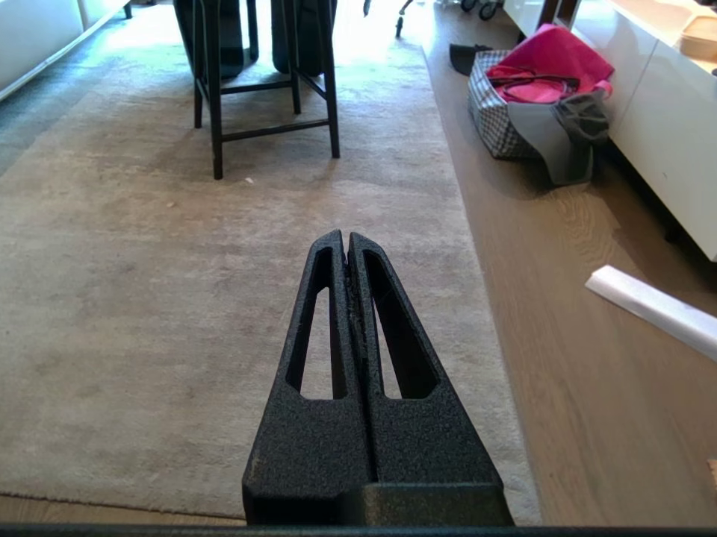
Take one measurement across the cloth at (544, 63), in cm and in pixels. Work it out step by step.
Physical size ≈ 38.0 cm
Opposite edges: (498, 63), (609, 63)
Size in pixels = 609 − 498 = 111 px
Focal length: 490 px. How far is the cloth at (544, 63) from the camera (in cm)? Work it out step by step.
Depth = focal length × physical size / size in pixels = 490 × 38.0 / 111 = 167.7 cm
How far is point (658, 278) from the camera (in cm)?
117.6
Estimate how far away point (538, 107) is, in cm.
142.3
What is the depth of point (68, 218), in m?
1.337
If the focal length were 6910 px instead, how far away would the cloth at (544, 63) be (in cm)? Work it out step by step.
Depth = focal length × physical size / size in pixels = 6910 × 38.0 / 111 = 2365.6 cm
